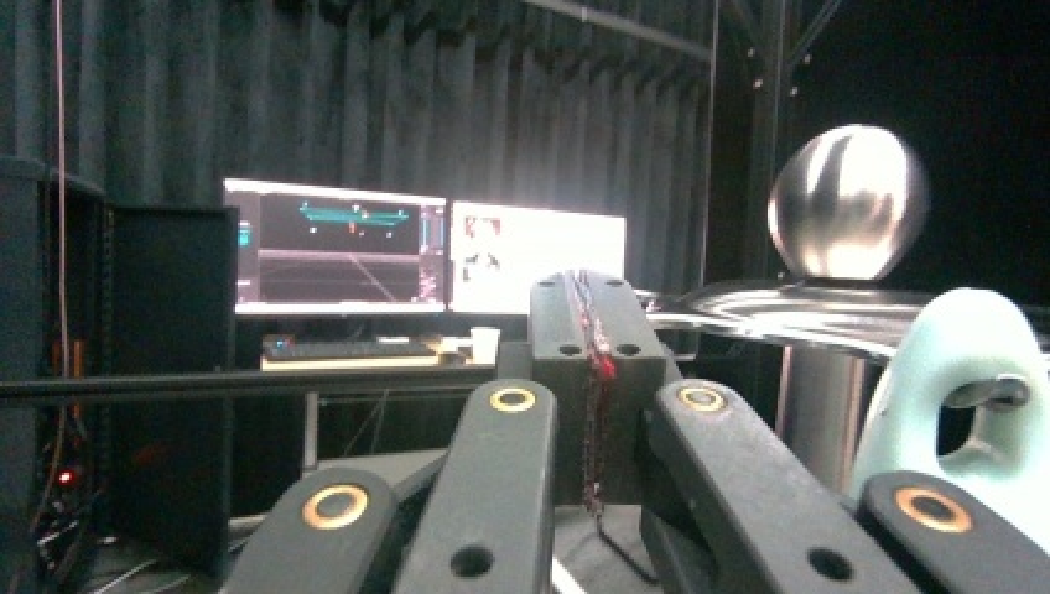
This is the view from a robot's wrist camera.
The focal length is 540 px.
<question>With 12 o'clock as straight ahead, which is closer to the direction of the monitor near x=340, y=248 for a viewer in front of the camera looking back at it: 9 o'clock or 3 o'clock?</question>
<answer>3 o'clock</answer>
<question>Switching this landscape shot to portrait by rotating it 90 degrees to the right, is the ball knob below or above the monitor?</question>
<answer>below</answer>
<question>Could the gripper sweep through the whole left half of the photo and hit the ball knob?</question>
<answer>no</answer>
<question>If the rule is 'grab the mint-green handle unless it is closer to the camera than the monitor', should the mint-green handle be grabbed?</question>
<answer>no</answer>
<question>To shove the mint-green handle toward the middle of the image, which side of it do you press on, left or right?</question>
<answer>right</answer>
<question>Counting pixel columns from the left edge, does the mint-green handle come after the middle column?</question>
<answer>yes</answer>
